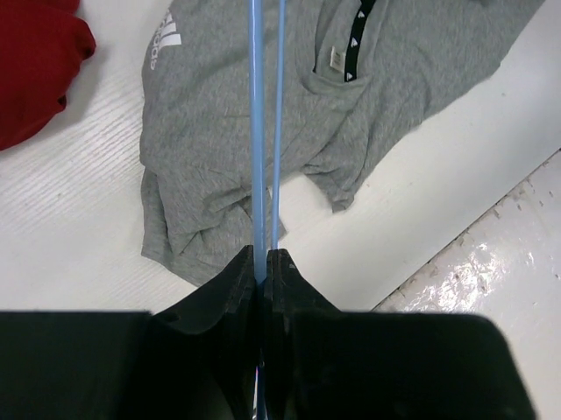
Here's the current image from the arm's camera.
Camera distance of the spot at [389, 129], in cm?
33.8

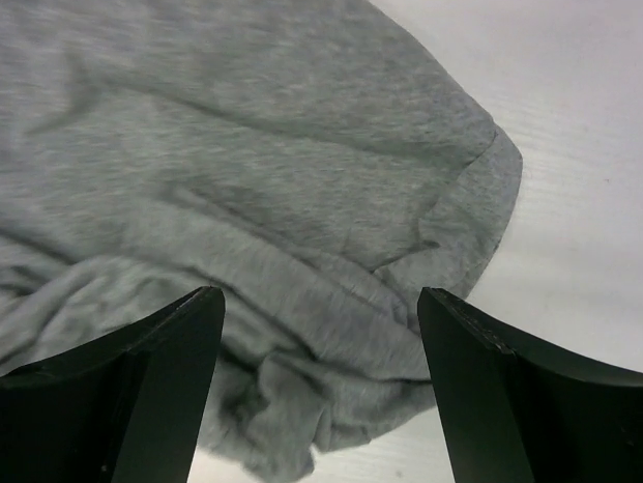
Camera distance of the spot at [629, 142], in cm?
21.2

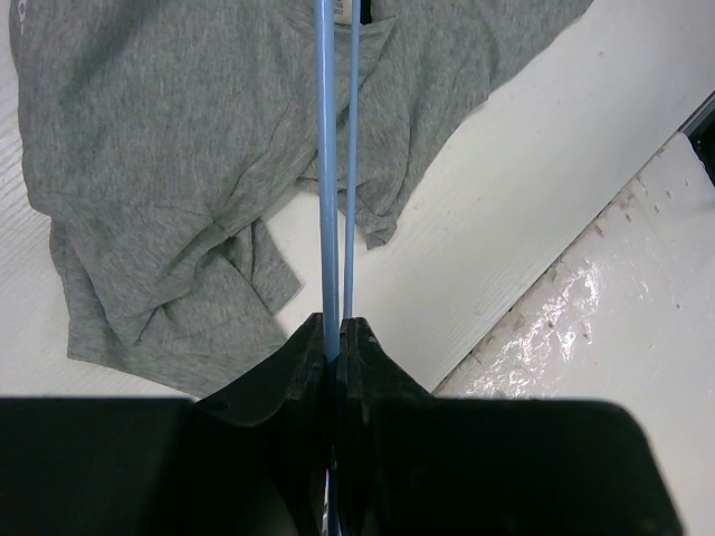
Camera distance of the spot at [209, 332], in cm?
24.9

